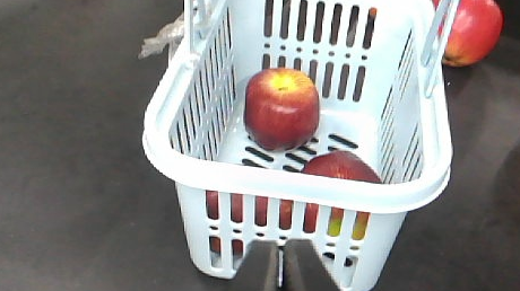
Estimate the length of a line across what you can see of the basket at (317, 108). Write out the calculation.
True span ~ 19.5 cm
Opposite edges: (154, 90), (449, 123)
Span in pixels = sqrt((449 - 154)**2 + (123 - 90)**2) = 297 px
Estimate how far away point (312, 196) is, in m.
0.320
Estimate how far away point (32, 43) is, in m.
0.655
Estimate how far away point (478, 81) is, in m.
0.667
